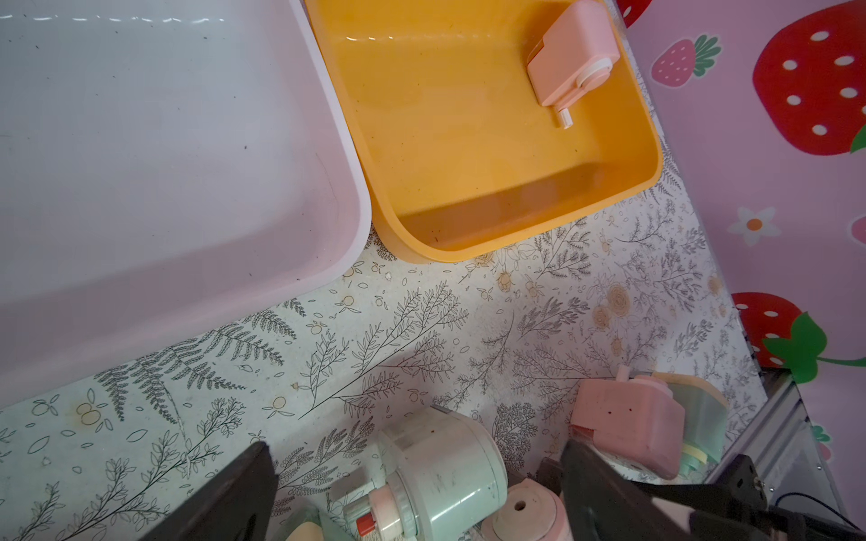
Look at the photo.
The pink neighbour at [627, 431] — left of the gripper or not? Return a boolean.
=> False
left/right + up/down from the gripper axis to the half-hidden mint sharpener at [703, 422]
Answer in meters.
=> 0.257 m right, then 0.147 m down
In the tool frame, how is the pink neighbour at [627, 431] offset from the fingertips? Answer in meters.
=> 0.177 m right, then 0.141 m down, then 0.115 m forward
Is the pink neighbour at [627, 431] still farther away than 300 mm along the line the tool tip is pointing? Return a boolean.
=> False
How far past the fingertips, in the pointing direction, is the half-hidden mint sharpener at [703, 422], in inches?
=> 5.0 in
